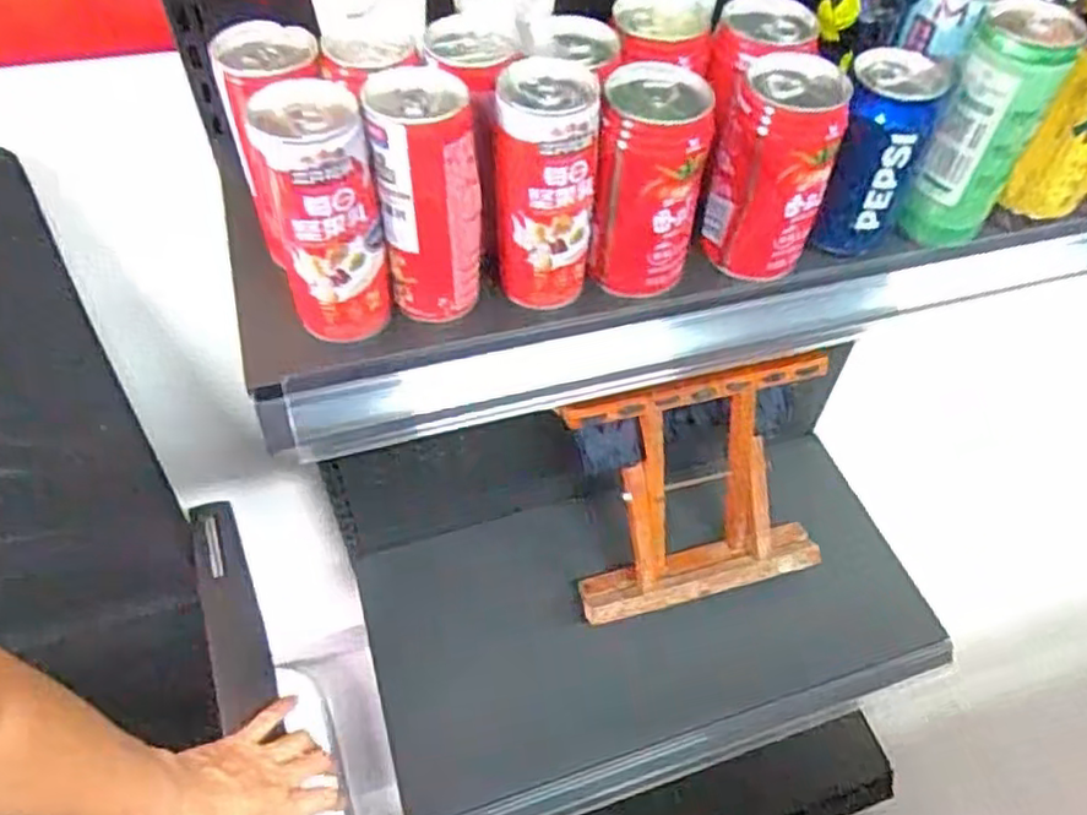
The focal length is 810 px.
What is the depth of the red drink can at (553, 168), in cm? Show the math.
Endpoints: (547, 57), (547, 310)
Physical span ≈ 14.6 cm
Span in the image = 310 - 57 = 253 px
Distance from the camera = focal length * physical span / span in the image = 810 * 14.6 / 253 = 46.7 cm
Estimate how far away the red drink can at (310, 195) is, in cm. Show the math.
Endpoints: (295, 79), (348, 342)
Physical span ≈ 14.4 cm
Span in the image = sqrt((348 - 295)^2 + (342 - 79)^2) = 268 px
Distance from the camera = focal length * physical span / span in the image = 810 * 14.4 / 268 = 43.5 cm
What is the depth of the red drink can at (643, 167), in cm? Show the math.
Endpoints: (662, 62), (642, 300)
Physical span ≈ 14.4 cm
Span in the image = sqrt((662 - 642)^2 + (300 - 62)^2) = 239 px
Distance from the camera = focal length * physical span / span in the image = 810 * 14.4 / 239 = 48.8 cm
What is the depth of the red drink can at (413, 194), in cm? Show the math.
Endpoints: (408, 65), (452, 322)
Physical span ≈ 14.5 cm
Span in the image = sqrt((452 - 408)^2 + (322 - 65)^2) = 261 px
Distance from the camera = focal length * physical span / span in the image = 810 * 14.5 / 261 = 45.0 cm
